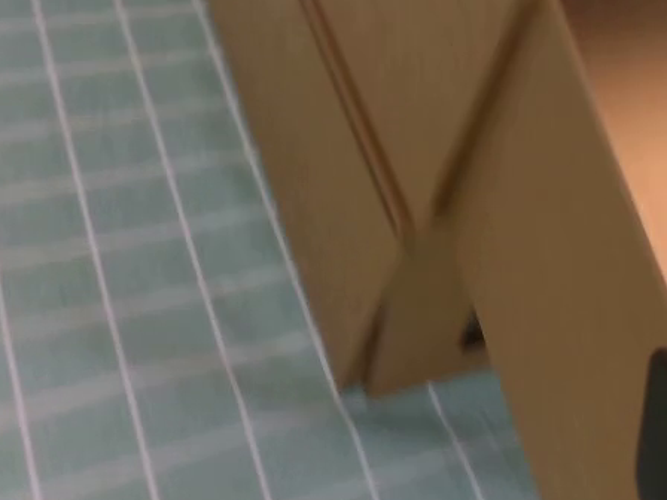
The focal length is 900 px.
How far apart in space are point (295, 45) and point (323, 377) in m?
0.163

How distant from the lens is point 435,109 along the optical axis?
0.289 m

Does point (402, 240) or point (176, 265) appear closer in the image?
point (402, 240)

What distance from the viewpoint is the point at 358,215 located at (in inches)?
14.66

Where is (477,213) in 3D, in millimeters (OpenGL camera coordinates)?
(47, 12, -292)

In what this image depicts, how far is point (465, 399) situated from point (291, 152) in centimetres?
15.2

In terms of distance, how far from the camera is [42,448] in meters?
0.415

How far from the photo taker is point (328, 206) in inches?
15.98

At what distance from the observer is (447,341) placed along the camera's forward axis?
1.368 feet

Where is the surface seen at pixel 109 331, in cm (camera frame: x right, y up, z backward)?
(-10.9, -3.9, -44.8)

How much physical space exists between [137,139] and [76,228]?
66 millimetres

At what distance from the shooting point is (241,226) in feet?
1.604

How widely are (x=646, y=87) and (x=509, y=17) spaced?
0.113m

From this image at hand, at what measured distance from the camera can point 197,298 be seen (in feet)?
1.520

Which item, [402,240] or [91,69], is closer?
[402,240]

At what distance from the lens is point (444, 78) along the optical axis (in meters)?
0.278

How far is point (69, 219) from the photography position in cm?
47.6

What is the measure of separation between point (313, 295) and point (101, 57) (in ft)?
0.656

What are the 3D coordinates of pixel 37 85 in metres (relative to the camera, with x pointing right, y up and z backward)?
(-0.166, 0.093, -0.517)

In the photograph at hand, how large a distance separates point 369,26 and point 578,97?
0.388 ft
